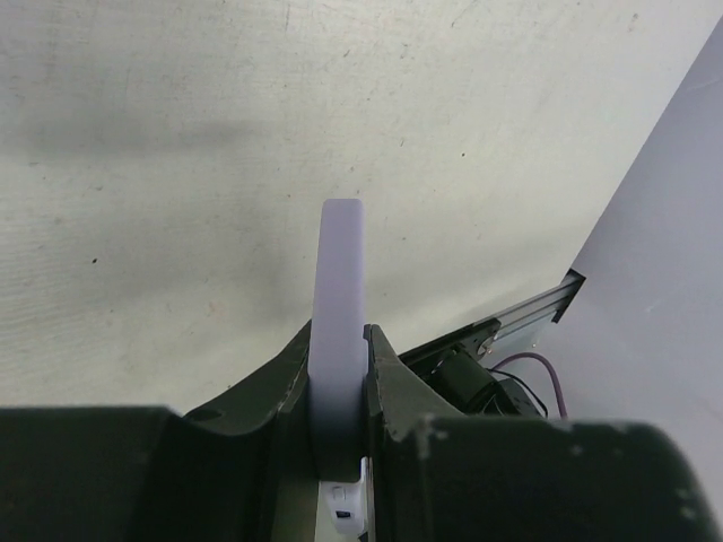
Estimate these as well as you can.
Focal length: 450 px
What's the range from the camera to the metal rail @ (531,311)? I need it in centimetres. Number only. 61.6
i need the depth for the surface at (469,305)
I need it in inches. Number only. 18.8
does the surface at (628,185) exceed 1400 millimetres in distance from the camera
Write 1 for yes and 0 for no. 0
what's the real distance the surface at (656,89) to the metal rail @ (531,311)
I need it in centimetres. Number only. 29.9
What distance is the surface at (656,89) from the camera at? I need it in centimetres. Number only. 44.7
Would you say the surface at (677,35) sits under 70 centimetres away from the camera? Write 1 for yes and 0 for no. 1
